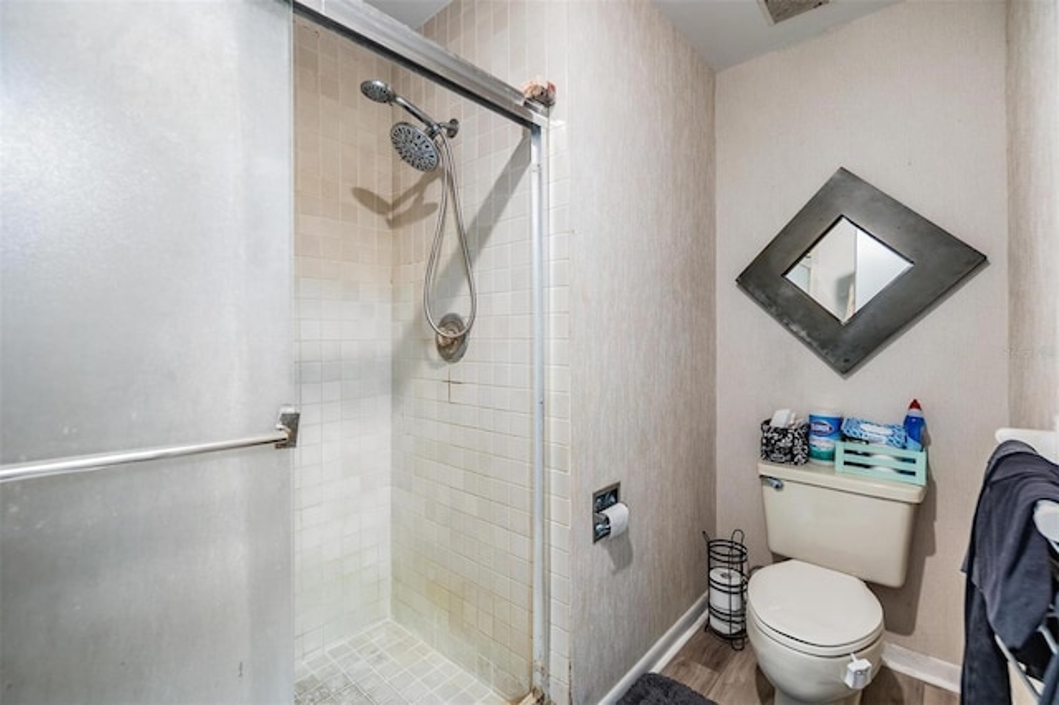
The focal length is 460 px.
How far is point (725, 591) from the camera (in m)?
1.85
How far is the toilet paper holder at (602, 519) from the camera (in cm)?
140.4
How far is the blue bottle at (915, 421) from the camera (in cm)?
156.3
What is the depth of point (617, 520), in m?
1.43
